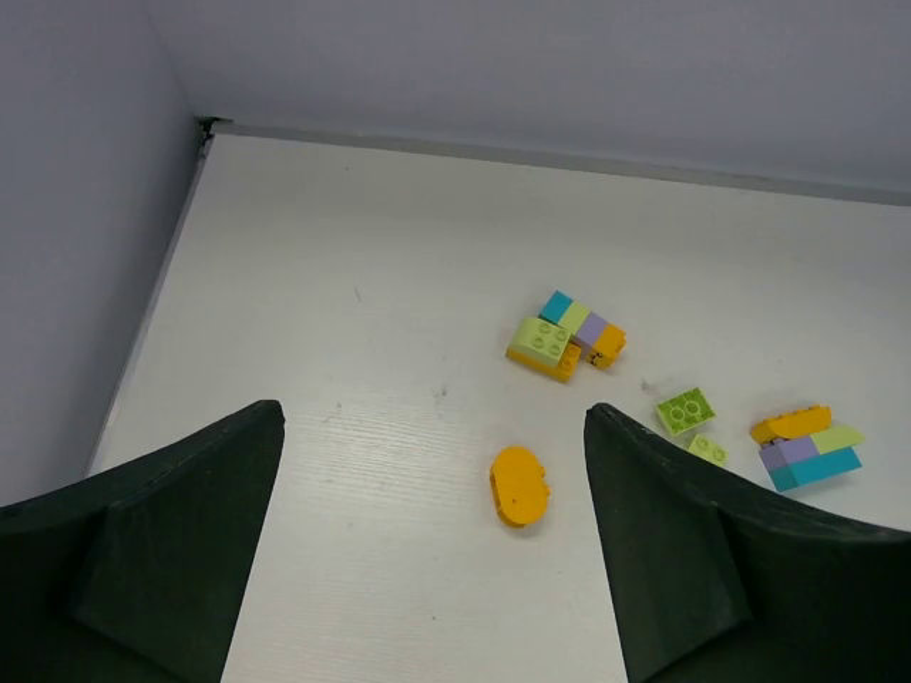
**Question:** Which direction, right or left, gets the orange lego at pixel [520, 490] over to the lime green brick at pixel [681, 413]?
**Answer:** right

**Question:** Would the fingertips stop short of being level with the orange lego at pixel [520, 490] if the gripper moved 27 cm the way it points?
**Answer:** no

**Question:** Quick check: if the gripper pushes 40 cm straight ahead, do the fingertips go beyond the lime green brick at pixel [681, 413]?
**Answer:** yes

